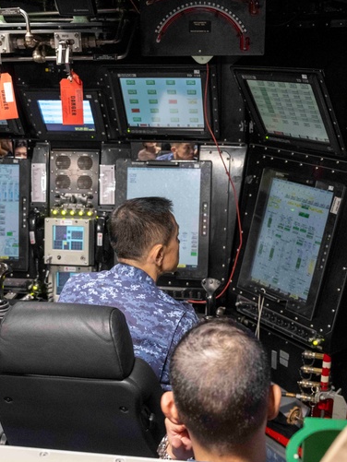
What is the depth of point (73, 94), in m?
3.44
